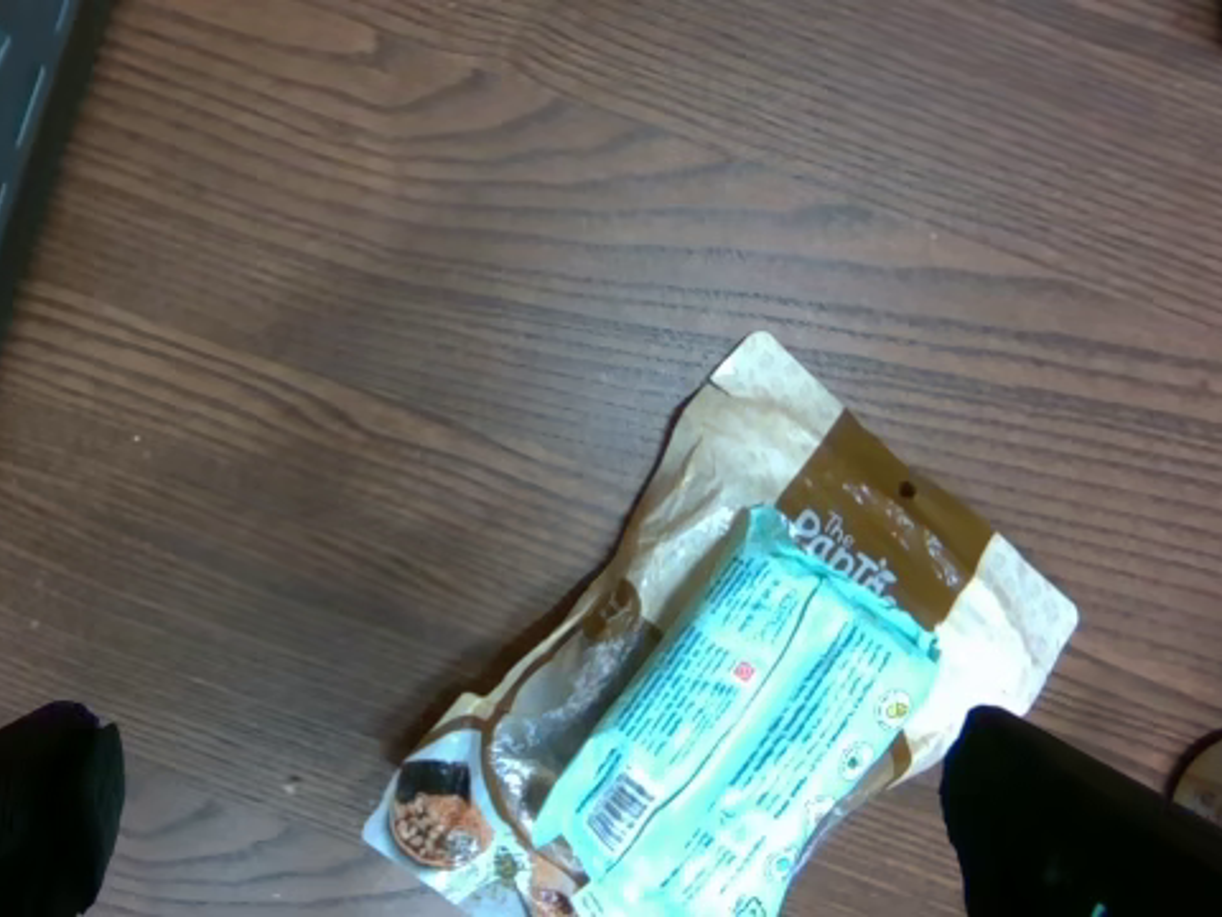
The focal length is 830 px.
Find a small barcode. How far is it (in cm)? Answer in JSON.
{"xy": [622, 806], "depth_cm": 25.6}
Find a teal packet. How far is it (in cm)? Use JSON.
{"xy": [752, 722], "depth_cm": 25.1}
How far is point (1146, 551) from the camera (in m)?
0.30
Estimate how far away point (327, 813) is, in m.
0.31
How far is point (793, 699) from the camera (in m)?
0.25
